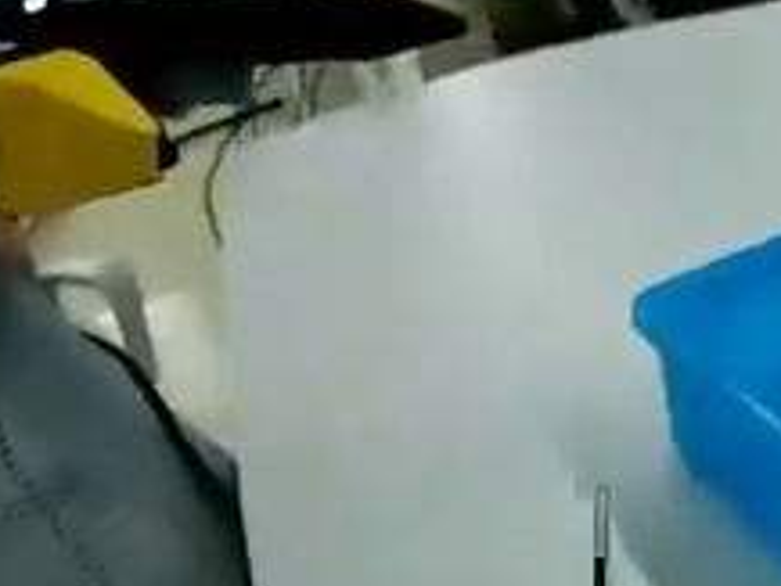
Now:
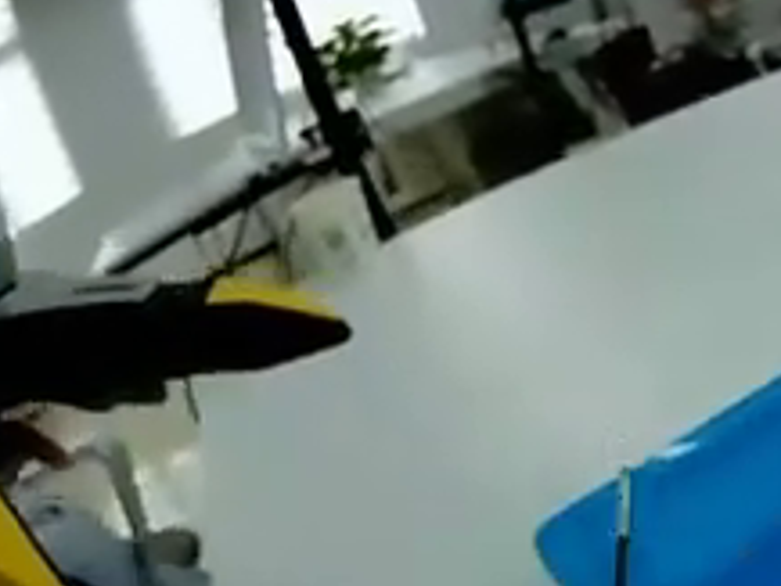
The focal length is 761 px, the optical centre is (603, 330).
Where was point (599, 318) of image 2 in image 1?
[656, 163]
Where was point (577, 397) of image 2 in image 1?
[635, 224]
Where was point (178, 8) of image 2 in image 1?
out of view
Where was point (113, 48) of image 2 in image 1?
out of view
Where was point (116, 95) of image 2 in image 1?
out of view
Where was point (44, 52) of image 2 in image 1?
out of view
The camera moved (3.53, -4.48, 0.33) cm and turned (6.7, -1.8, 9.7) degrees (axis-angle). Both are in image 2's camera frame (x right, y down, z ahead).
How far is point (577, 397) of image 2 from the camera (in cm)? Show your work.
In image 1: (635, 224)
Lens distortion: small
With the camera's turn undone = (635, 224) rotated by (-6.7, 1.8, -9.7) degrees = (648, 307)
Shift in y = 307 - 397 = -90 px
Pixels from centre = 307 - 330 = -23 px
Depth = (focal length * move down - pixels from centre * move ahead) / shift = (761 * (-4.48) - (-23) * 0.33) / (-90) = (-3409.28 - (-7.59)) / (-90) = -3401.69 / (-90) = 37.8 cm
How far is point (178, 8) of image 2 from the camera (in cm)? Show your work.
In image 1: out of view, so can't triangulate
Depth by eye ≈ 341.3 cm
